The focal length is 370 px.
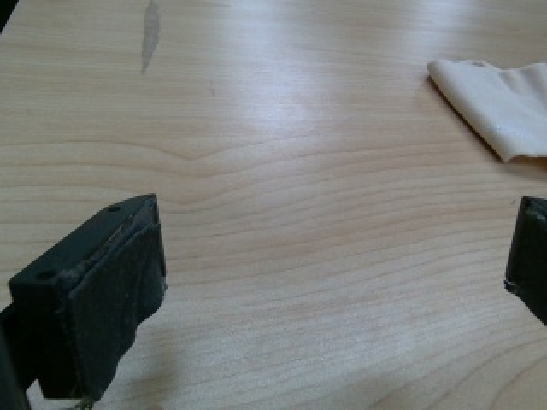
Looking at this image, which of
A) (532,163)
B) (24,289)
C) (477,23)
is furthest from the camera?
(477,23)

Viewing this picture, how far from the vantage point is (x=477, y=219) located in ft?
0.53

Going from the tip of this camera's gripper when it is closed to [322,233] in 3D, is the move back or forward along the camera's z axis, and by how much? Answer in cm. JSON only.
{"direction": "forward", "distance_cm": 3.2}

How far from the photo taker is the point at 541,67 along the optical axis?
0.723 ft

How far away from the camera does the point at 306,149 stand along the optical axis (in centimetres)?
17.6

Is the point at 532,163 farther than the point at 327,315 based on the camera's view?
Yes

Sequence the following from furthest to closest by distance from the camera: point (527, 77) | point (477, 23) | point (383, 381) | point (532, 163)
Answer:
point (477, 23) > point (527, 77) > point (532, 163) > point (383, 381)

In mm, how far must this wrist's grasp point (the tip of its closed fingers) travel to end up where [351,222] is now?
40

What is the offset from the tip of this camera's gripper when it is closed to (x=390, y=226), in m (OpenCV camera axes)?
(0.032, 0.001, 0.039)

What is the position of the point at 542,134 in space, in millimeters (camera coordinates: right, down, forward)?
(148, -39, 193)

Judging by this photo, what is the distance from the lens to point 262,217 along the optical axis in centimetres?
14.6

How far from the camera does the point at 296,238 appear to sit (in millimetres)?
141

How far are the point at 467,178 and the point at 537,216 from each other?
0.11 m

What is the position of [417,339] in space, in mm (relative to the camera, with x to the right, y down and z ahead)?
(48, 45, 120)

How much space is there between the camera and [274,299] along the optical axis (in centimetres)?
12.4

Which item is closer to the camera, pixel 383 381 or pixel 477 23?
pixel 383 381

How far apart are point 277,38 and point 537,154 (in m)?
0.17

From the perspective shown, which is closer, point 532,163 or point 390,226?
point 390,226

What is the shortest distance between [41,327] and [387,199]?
13.6cm

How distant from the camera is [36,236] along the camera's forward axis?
0.419 ft

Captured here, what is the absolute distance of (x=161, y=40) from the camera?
0.22 m

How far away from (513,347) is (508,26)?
33.5 cm

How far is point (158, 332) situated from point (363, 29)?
0.849ft

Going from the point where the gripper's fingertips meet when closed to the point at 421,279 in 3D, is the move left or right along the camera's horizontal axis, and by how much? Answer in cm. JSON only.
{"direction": "right", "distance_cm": 3.9}

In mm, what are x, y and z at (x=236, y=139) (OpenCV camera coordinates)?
(-17, -31, 174)

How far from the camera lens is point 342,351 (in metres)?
0.12
